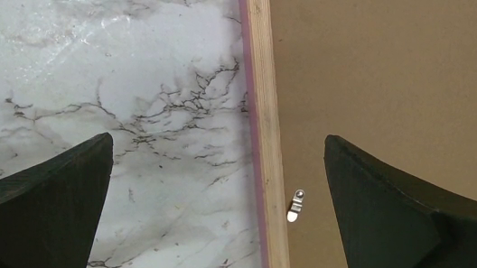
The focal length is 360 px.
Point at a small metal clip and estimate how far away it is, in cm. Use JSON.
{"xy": [294, 211], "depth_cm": 26.2}
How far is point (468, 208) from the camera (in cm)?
7.2
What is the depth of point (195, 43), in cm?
23.8
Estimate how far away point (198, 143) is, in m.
0.247
